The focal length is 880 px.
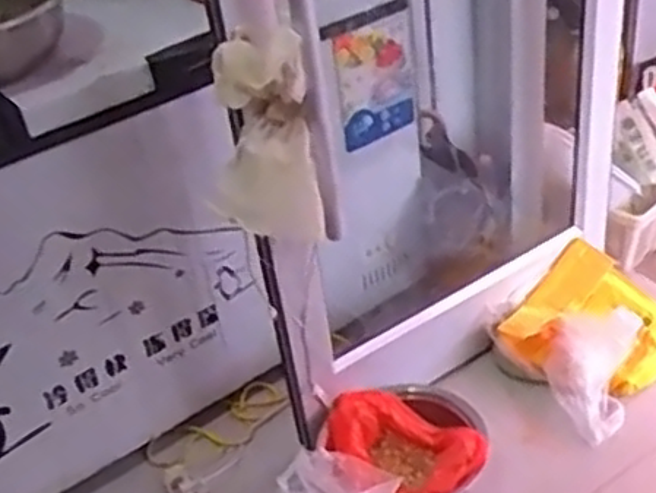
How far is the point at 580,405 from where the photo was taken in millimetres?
1792

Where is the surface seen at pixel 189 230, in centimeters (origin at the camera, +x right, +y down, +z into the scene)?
(-27.3, -3.0, 175.8)

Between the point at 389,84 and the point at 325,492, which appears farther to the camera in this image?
the point at 389,84

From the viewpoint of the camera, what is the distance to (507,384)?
1986 mm

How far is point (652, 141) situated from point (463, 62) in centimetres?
58.5

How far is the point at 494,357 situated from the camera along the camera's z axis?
6.631ft

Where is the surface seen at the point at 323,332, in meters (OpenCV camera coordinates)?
(-0.007, 0.172, 1.727)

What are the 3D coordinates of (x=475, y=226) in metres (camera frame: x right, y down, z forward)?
(0.370, -0.050, 2.178)

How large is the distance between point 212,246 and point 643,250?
1.16 metres

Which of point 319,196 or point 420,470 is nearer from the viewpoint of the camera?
point 319,196

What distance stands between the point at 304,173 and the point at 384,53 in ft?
1.97

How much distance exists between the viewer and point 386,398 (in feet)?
5.93

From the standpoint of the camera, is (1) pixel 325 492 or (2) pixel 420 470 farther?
(2) pixel 420 470

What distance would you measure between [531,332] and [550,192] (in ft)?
1.23

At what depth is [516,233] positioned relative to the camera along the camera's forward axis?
7.191 feet

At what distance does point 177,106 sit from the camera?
164.6 cm

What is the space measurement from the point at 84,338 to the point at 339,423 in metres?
0.53

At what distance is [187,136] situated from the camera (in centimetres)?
168.0

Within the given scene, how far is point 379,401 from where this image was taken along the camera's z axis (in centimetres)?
179.9

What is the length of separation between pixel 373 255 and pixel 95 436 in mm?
767

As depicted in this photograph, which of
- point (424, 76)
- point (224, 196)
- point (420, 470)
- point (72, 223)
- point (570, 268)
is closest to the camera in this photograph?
point (224, 196)

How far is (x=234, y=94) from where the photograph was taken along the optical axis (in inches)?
54.03

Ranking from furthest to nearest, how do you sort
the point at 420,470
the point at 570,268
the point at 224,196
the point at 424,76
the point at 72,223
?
the point at 424,76 → the point at 570,268 → the point at 420,470 → the point at 72,223 → the point at 224,196
